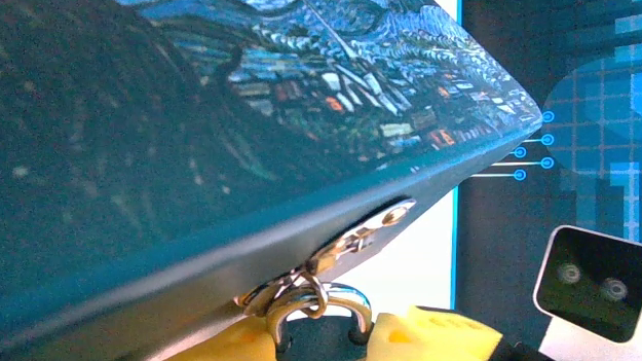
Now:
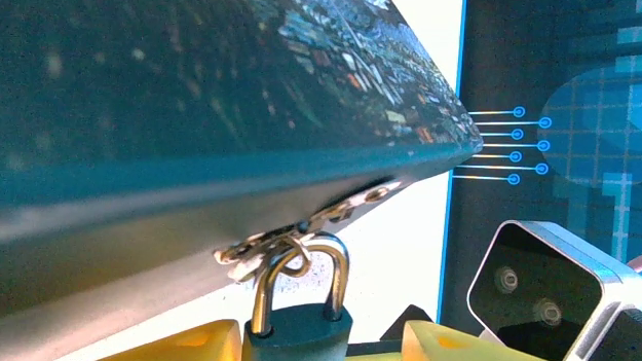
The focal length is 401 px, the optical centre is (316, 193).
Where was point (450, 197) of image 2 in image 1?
[457, 198]
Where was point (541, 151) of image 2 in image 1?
[546, 145]
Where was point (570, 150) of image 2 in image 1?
[575, 143]
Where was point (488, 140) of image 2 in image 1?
hidden
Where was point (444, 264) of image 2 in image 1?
[455, 264]
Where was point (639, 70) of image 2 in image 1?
[639, 59]
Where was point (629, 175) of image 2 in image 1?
[636, 164]
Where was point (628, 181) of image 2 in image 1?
[635, 170]
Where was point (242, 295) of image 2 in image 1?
hidden
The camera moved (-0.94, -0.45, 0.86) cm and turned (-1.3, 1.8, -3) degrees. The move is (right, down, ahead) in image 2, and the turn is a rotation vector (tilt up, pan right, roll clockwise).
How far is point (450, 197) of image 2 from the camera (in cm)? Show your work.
In image 1: (457, 198)
Lens distortion: small
With the camera's turn undone = (457, 198) rotated by (1.3, -1.8, 3) degrees = (443, 196)
Parallax in x = 443 - 450 = -7 px, too small to triangulate
Depth by eye ~ 69.2 cm
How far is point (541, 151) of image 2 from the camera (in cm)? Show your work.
In image 1: (546, 145)
Lens distortion: small
With the camera's turn undone = (546, 145) rotated by (1.3, -1.8, 3) degrees = (533, 148)
Parallax in x = 533 - 541 = -8 px, too small to triangulate
Depth by eye ~ 62.8 cm
